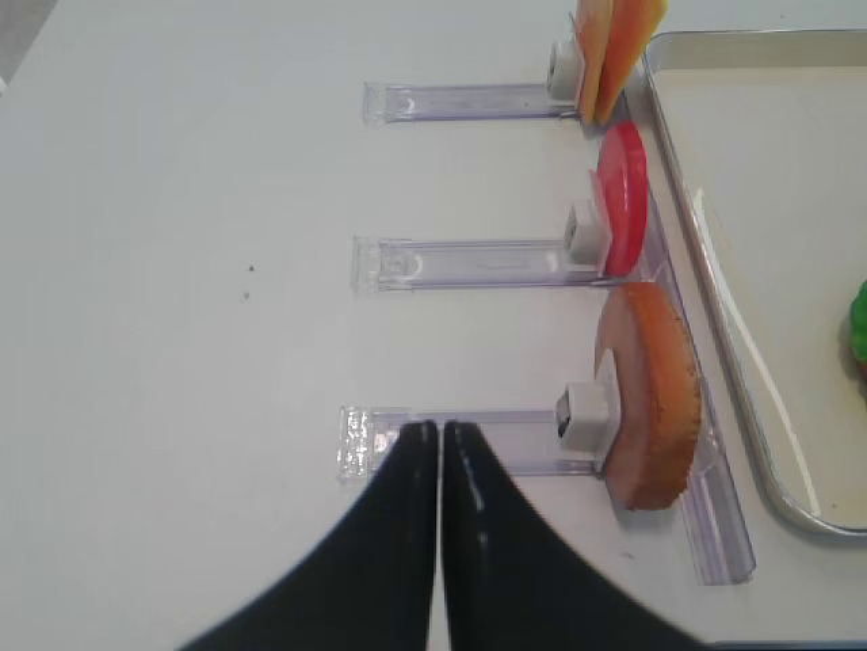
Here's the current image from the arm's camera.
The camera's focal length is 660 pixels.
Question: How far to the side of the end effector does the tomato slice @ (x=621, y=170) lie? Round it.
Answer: I need to move sideways to line up with the tomato slice @ (x=621, y=170), and the move is 9 centimeters right.

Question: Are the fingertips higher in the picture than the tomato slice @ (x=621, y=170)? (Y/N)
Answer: N.

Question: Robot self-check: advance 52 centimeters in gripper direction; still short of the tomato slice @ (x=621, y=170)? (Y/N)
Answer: N

